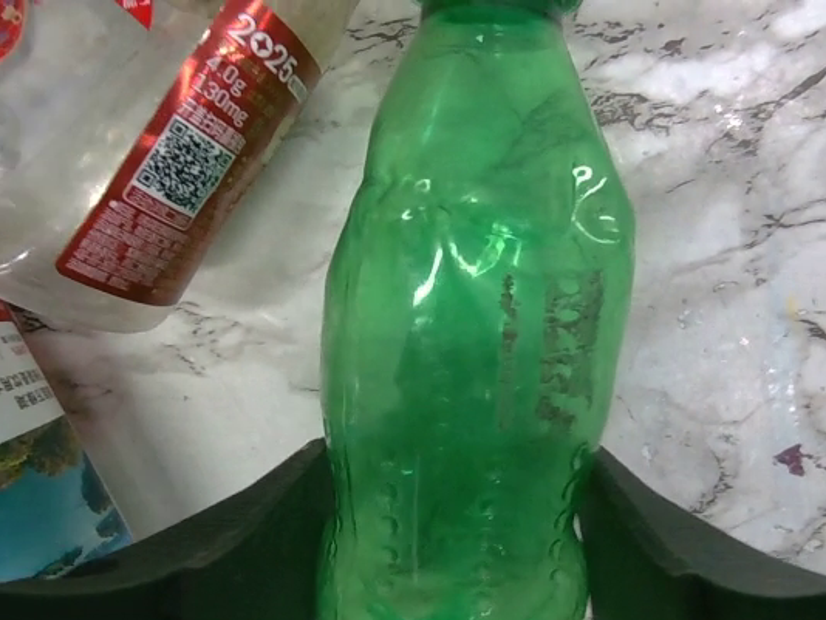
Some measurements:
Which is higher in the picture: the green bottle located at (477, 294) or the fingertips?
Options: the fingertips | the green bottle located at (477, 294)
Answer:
the green bottle located at (477, 294)
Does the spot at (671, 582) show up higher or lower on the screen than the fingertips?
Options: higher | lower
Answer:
lower
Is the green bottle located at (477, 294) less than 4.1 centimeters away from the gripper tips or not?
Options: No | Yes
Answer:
No
